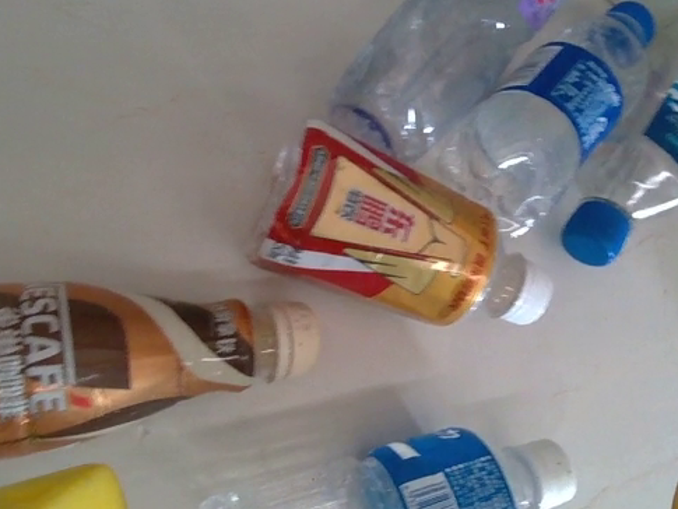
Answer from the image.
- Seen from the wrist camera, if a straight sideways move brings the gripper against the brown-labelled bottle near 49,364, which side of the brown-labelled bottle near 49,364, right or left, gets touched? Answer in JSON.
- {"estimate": "right"}
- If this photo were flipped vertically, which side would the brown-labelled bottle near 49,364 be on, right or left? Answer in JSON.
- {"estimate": "left"}
